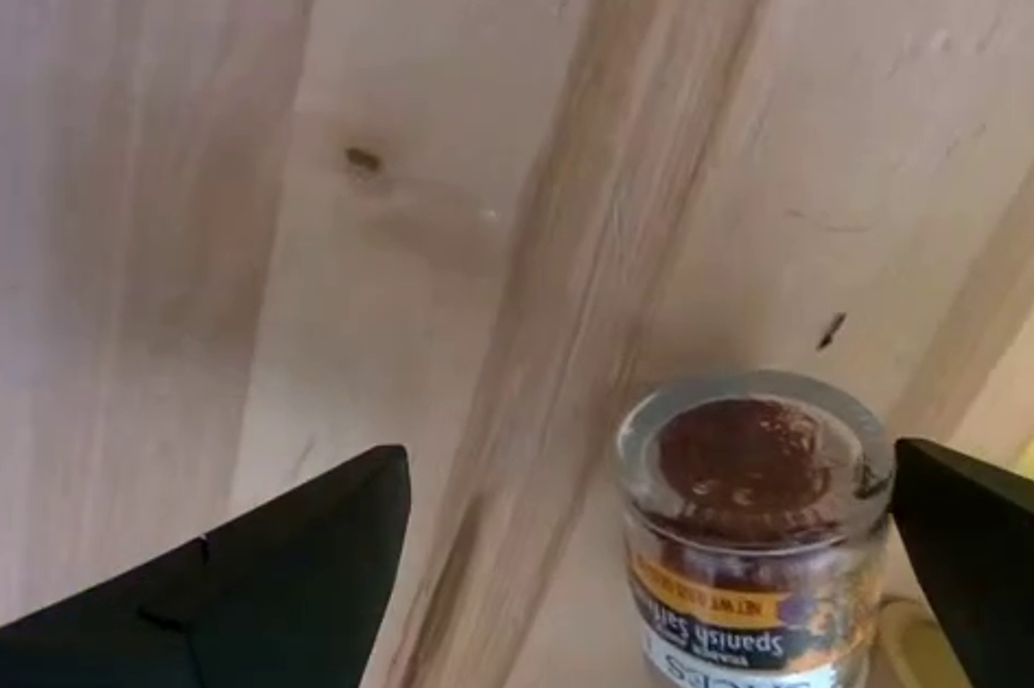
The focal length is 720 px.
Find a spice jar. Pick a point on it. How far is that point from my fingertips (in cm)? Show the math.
Where the fingertips would meet: at (669, 481), depth ~ 10.9 cm
Spice jar: at (753, 544), depth ~ 9.7 cm
Forward = object depth - fingertip depth = 9.7 - 10.9 = -1.2 cm
Right of the fingertips ~ 1.0 cm
Down from the fingertips ~ 0.7 cm
Straight-line distance = sqrt(forward**2 + right**2 + down**2) = sqrt((-1.2)**2 + 1.0**2 + 0.7**2) = 1.7 cm
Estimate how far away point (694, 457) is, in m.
0.108
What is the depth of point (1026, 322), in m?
0.136
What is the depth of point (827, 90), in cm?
10.5
